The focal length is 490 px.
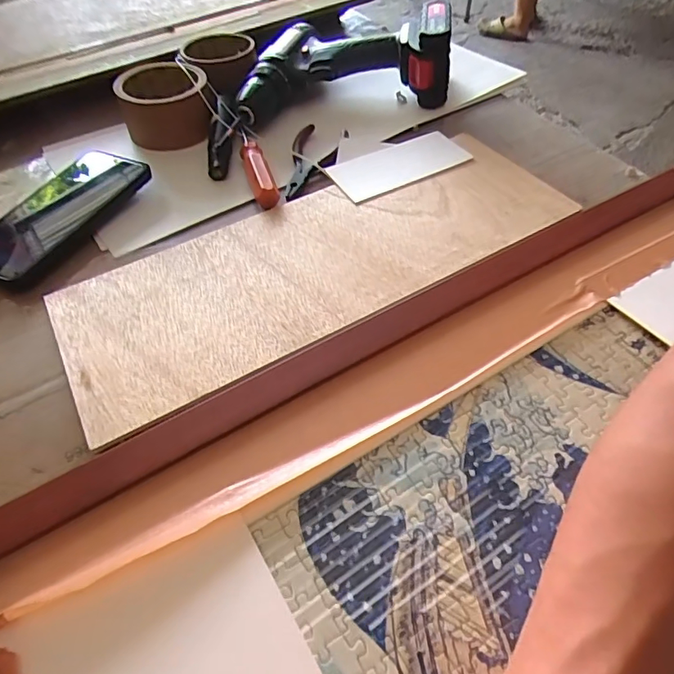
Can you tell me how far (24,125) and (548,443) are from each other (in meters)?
0.577

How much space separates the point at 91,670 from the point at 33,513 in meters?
0.087

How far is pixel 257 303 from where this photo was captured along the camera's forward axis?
1.180ft

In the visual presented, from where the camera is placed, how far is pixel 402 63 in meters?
0.537

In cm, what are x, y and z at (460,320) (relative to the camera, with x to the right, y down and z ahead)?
(8.5, -1.2, 33.8)

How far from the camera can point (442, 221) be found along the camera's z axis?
0.410m

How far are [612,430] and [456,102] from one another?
1.433 feet

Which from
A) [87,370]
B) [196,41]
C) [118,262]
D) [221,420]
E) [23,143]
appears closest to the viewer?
[221,420]

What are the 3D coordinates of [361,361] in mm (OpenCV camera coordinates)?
(16, 16, 317)

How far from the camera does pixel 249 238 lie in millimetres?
407

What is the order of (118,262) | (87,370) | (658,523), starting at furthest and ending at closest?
(118,262) > (87,370) > (658,523)

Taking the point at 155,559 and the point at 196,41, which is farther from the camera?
the point at 196,41

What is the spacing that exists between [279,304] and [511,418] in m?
0.175

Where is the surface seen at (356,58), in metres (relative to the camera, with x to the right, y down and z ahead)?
(0.022, -0.320, 0.565)

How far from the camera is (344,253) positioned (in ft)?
1.277

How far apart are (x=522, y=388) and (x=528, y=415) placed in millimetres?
20

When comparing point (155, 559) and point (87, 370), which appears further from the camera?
point (87, 370)

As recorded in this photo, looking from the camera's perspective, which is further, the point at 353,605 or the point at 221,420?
the point at 221,420

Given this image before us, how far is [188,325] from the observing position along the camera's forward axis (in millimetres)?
348

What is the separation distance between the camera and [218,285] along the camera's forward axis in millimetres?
373

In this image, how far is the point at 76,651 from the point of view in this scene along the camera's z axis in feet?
0.725

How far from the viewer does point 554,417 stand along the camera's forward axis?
0.297 meters

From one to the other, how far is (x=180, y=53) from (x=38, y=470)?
0.466 m
